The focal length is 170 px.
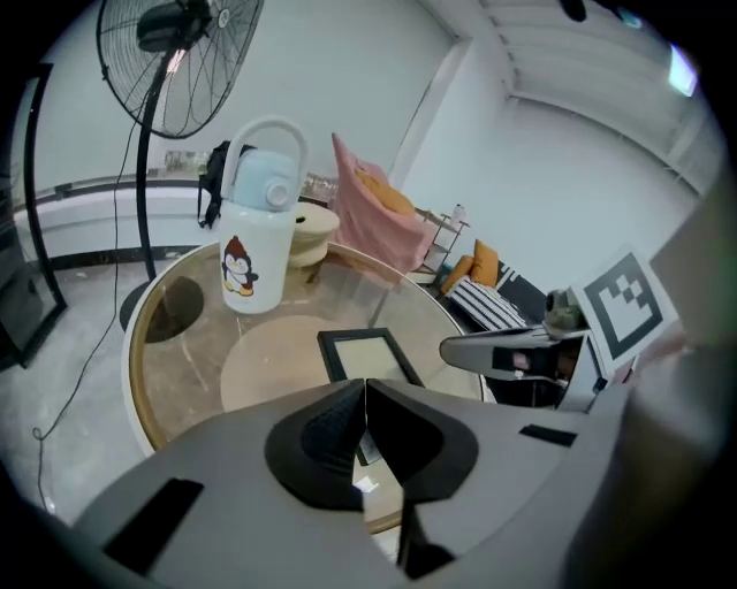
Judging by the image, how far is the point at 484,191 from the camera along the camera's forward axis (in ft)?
5.34

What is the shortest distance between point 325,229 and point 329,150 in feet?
3.80

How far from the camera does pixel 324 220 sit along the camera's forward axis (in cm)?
35.9

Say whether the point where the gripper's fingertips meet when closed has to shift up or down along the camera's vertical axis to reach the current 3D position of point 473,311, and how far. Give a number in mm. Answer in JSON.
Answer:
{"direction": "down", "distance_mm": 73}

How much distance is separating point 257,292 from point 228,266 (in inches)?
1.78

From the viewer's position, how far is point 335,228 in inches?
14.07

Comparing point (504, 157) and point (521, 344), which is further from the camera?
point (504, 157)

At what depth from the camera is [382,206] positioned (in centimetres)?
75.9

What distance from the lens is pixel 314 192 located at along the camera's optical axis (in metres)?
1.26

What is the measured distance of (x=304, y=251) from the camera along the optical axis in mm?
325

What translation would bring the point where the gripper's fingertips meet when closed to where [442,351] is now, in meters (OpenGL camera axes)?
(0.066, -0.001, -0.048)

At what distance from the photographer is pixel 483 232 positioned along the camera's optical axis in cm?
173.7

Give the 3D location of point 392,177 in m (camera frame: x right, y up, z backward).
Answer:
(0.223, 1.050, -1.356)

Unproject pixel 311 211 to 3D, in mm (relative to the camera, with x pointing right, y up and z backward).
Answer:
(-134, 206, -386)

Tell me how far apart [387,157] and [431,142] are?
15.64 inches

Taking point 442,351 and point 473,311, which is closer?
point 442,351

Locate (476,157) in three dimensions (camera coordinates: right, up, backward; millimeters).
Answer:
(1227, 1567, -1449)

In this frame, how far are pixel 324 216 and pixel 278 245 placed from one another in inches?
9.39

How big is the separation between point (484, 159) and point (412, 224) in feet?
6.49

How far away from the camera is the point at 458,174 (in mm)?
1511

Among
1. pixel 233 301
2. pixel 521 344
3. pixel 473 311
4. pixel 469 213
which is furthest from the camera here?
pixel 469 213

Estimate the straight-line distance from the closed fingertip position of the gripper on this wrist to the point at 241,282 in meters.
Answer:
0.18

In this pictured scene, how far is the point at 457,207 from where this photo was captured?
1.53 meters

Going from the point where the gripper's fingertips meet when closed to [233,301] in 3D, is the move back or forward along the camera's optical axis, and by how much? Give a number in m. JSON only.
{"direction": "forward", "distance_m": 0.075}

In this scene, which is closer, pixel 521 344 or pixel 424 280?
pixel 521 344

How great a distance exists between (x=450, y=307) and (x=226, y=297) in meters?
1.62

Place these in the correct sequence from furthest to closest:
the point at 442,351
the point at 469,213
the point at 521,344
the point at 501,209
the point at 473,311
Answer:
the point at 469,213
the point at 501,209
the point at 473,311
the point at 442,351
the point at 521,344
